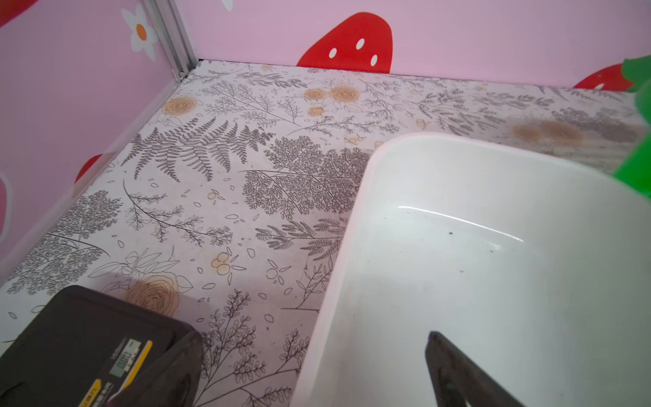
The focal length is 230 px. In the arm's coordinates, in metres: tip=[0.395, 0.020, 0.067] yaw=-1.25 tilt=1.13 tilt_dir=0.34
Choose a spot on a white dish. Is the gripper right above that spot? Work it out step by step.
White dish: pixel (496, 248)
Where the gripper would land: (314, 345)
Gap right in the image ≈ 0.144 m
Gap up in the image ≈ 0.073 m
Image right, in the arm's axes = (cos(yaw), sin(yaw)) = (cos(-1.25), sin(-1.25)) = (0.315, -0.949)
Image up, in the arm's axes = (-sin(yaw), cos(yaw)) = (0.949, 0.315)
Move = gap right × image right + gap up × image up = 0.144 × (0.315, -0.949) + 0.073 × (0.949, 0.315) = (0.115, -0.114) m
New position = tip + move = (0.395, 0.020) + (0.115, -0.114) = (0.510, -0.094) m
Length of the move = √(0.115² + (-0.114)²) = 0.162 m
Lined up (within 0.02 m)? 0.162 ≥ 0.02, so no
